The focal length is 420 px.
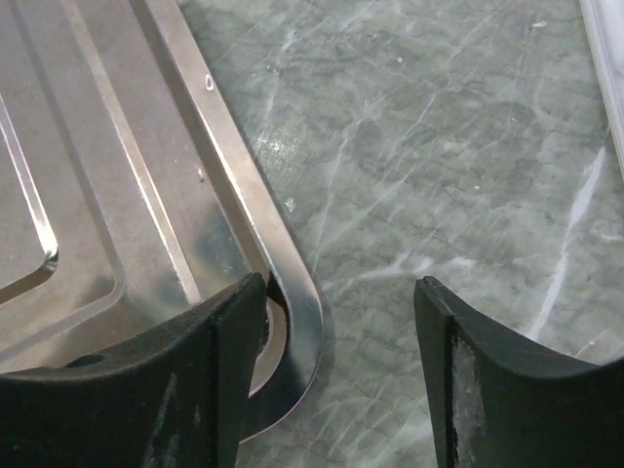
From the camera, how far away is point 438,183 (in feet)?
0.511

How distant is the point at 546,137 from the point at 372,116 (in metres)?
0.067

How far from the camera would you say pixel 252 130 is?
0.171 metres

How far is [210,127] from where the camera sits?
174mm

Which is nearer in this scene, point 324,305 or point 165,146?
point 324,305

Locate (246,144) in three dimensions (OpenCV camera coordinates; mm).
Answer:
(-26, -35, 171)

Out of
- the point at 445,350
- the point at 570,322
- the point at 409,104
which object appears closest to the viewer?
the point at 445,350

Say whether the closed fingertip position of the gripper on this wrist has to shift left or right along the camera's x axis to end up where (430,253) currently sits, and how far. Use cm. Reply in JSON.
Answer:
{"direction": "right", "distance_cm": 3.4}

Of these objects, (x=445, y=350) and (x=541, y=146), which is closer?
(x=445, y=350)

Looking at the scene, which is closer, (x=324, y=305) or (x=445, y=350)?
(x=445, y=350)

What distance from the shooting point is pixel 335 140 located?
0.165 m

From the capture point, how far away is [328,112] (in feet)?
0.549

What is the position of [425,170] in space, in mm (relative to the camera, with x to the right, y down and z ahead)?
(43, -24, 157)

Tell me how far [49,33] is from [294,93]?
0.371 ft

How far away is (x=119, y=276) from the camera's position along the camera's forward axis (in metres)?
0.170

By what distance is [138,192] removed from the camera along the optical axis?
17.5 cm

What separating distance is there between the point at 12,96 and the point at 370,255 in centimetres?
16.6

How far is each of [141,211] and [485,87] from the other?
143 mm

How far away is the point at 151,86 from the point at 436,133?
118mm

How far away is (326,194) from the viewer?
0.532 feet

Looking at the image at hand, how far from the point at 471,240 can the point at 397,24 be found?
9.2cm

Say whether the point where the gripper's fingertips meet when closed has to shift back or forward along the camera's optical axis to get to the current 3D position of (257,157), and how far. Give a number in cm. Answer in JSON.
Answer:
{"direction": "forward", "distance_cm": 2.0}

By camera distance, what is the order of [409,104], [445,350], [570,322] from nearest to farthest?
[445,350]
[570,322]
[409,104]

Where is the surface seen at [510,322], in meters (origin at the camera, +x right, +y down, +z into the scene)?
(0.071, 0.031, 0.144)

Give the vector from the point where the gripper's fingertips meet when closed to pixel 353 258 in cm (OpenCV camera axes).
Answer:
(0.6, -0.9, 0.8)

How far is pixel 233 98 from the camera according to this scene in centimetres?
17.5

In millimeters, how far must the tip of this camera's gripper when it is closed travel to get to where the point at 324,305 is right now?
12
